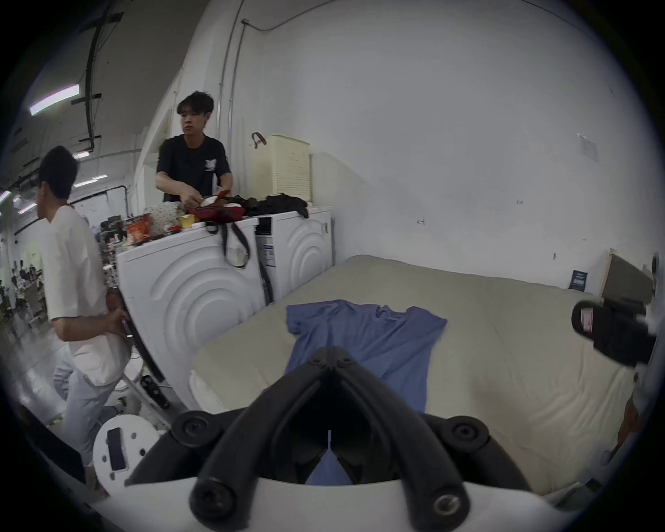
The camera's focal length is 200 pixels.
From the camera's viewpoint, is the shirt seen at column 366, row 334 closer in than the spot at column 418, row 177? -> yes
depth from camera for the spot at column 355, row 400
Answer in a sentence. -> From the lens, the spot at column 355, row 400 is about 0.068 meters away.
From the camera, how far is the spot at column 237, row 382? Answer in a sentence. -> From the lens, the spot at column 237, row 382 is about 0.394 meters away.
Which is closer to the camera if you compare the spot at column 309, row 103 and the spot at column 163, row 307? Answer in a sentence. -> In this photo, of the spot at column 309, row 103 and the spot at column 163, row 307, the one closer to the camera is the spot at column 163, row 307.
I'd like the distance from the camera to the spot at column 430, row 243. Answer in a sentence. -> The range from the camera to the spot at column 430, row 243 is 1.143 meters.
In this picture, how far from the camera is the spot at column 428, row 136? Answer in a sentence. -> The spot at column 428, row 136 has a depth from the camera of 0.935 meters.
